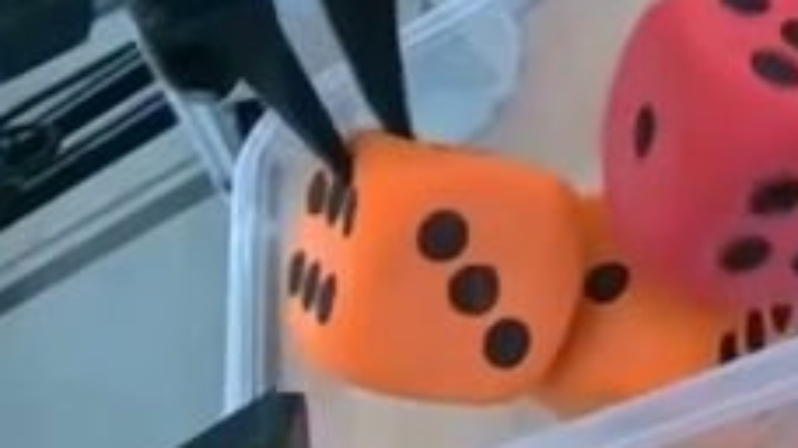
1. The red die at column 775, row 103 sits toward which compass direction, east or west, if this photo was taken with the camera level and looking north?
east
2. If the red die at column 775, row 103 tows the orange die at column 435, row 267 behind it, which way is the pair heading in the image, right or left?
right
